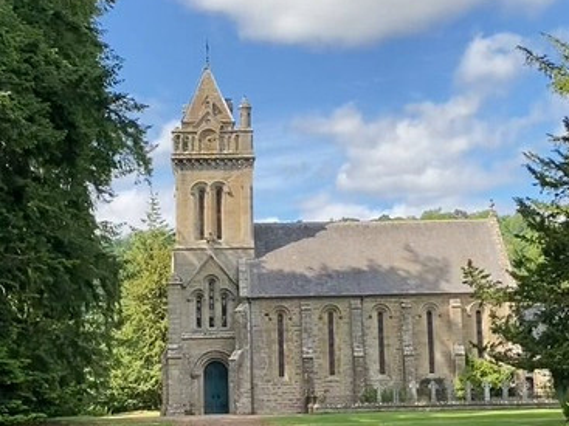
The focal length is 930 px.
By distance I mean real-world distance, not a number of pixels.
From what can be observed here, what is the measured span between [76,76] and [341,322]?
116 feet

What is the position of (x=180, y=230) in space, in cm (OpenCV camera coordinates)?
(-613, 101, 5472)

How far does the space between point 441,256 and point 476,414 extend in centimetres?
1924

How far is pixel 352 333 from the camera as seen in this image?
5290 centimetres

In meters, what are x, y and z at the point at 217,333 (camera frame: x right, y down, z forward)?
(-3.78, 6.86, 52.52)

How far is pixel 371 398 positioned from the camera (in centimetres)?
5014

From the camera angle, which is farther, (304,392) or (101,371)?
(304,392)

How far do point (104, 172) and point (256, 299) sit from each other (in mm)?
29947

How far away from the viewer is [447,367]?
53.3 metres

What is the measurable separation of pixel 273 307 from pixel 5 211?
1368 inches

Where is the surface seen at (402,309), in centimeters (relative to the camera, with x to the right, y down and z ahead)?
(682, 557, 5373)

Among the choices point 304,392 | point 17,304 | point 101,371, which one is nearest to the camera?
point 17,304

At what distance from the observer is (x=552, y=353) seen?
70.5 feet

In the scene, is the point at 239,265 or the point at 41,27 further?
the point at 239,265

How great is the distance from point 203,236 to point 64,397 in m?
29.9

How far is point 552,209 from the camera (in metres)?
25.4

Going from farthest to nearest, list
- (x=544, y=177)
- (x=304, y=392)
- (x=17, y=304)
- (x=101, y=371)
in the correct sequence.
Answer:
1. (x=304, y=392)
2. (x=101, y=371)
3. (x=544, y=177)
4. (x=17, y=304)

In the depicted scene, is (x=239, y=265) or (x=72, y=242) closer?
(x=72, y=242)

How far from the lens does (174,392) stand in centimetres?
5148

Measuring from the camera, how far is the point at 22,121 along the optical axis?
18.4m

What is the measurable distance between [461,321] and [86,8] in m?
34.7

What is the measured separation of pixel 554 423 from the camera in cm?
2819

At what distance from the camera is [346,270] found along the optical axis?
5505cm
